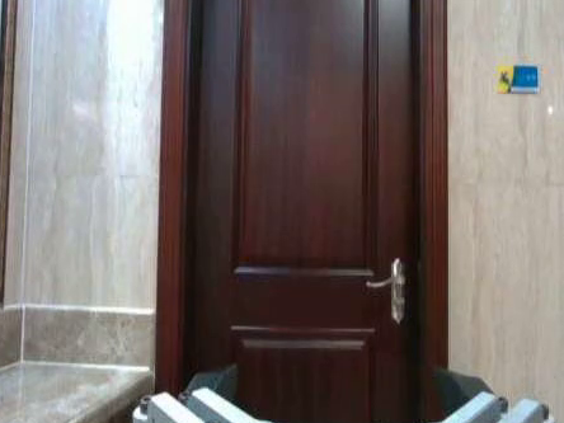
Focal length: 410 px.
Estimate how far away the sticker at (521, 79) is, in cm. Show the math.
Actual size ≈ 12.2 cm
Edges: (498, 79), (539, 79)
Size in pixels = 539 − 498 = 41 px
Distance = focal length × actual size / size in pixels = 410 × 12.2 / 41 = 122.0 cm
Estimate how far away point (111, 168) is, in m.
1.157
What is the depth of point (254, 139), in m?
1.270
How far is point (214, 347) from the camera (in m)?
1.228
